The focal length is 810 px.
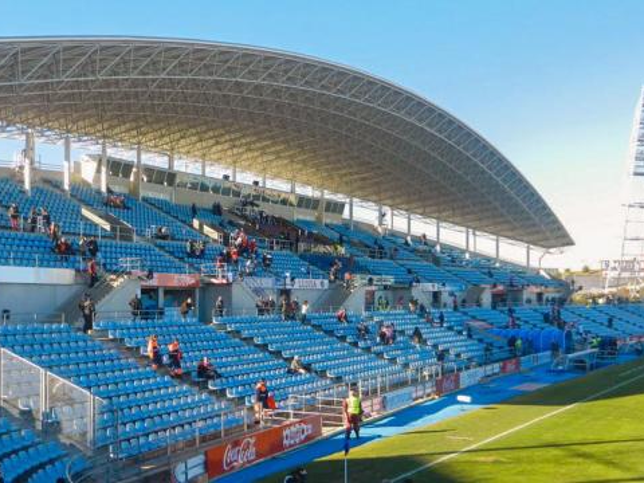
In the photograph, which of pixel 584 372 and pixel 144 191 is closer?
pixel 584 372

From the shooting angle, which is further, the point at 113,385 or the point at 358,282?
the point at 358,282

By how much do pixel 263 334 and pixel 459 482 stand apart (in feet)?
50.4

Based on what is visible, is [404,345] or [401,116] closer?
[404,345]

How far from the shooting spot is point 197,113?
43897mm

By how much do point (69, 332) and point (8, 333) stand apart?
2.36 metres

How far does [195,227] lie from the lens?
46.6 metres

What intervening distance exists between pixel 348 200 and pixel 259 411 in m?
43.9

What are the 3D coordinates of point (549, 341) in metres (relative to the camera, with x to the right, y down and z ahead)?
(12.80, 5.64, 46.28)

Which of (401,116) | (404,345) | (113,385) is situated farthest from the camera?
(401,116)

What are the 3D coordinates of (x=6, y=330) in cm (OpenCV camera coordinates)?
(-837, 237, 2111)

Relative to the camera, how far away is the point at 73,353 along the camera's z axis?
21873mm

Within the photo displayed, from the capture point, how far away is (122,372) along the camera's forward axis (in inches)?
868

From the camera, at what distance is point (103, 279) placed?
1137 inches

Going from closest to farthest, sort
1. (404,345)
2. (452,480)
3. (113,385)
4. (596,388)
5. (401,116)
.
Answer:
(452,480)
(113,385)
(596,388)
(404,345)
(401,116)

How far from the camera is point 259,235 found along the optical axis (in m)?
49.9

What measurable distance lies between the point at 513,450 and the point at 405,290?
3274 cm

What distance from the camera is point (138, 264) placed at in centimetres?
3036

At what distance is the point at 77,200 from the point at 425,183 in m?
28.0

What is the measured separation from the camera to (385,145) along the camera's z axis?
52.0m

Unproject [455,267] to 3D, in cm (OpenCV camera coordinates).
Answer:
(1076, 211, 6592)

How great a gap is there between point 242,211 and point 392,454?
115 ft

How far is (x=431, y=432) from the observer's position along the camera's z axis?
23304 mm
